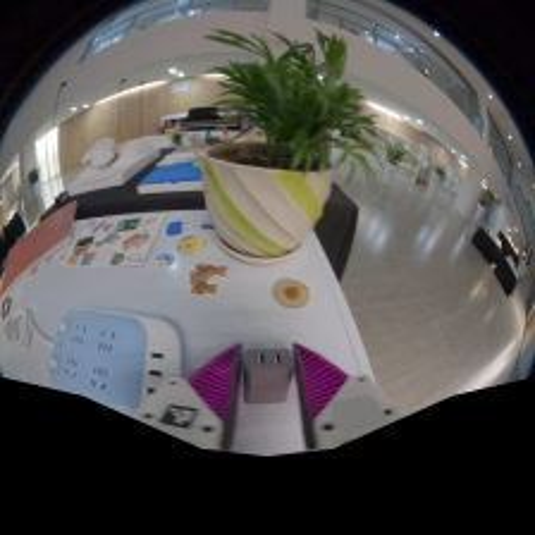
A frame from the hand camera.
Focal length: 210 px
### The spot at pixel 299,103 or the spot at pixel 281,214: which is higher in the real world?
spot at pixel 299,103

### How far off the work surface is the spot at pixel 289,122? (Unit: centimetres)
20.2

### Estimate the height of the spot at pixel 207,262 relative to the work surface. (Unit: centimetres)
0.0

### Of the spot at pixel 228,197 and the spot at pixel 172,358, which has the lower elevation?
spot at pixel 172,358

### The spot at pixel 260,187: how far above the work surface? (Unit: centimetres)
13.2

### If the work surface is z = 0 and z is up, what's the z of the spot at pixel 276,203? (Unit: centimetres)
11.4

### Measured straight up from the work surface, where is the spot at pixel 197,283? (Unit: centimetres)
0.0

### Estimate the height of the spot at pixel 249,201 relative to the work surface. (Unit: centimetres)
11.2

